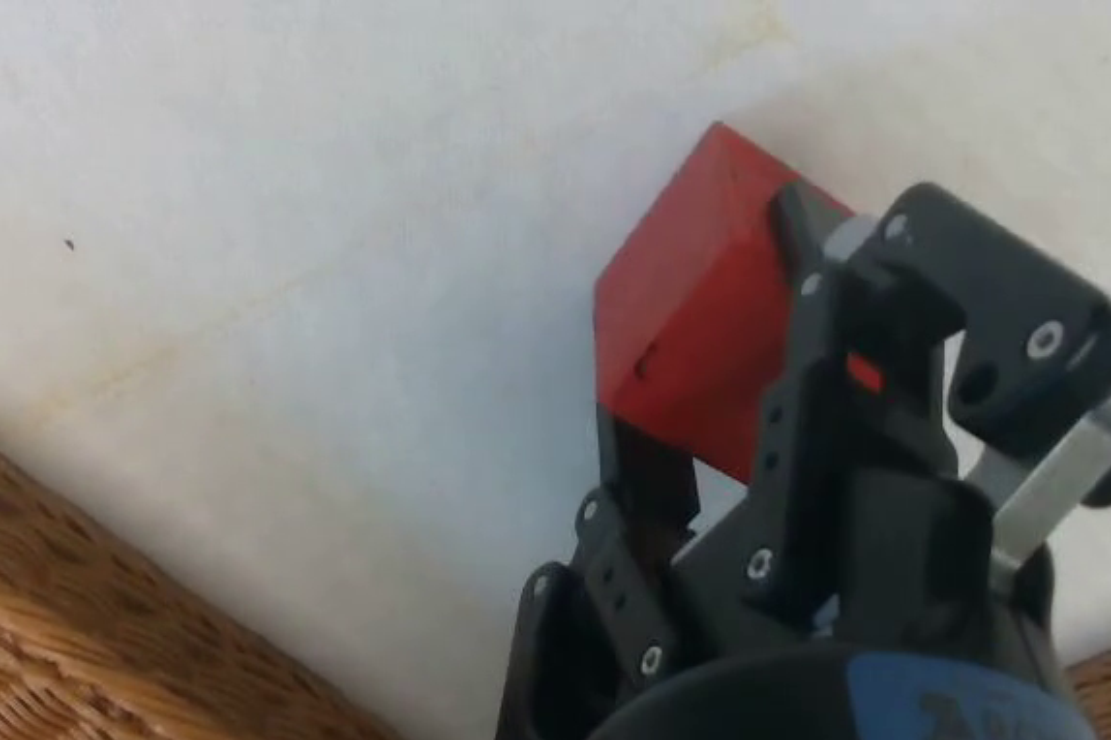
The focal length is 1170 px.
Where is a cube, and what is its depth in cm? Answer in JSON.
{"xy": [690, 328], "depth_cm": 23.1}
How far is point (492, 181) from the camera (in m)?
0.268
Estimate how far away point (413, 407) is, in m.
0.309
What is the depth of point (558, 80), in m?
0.253
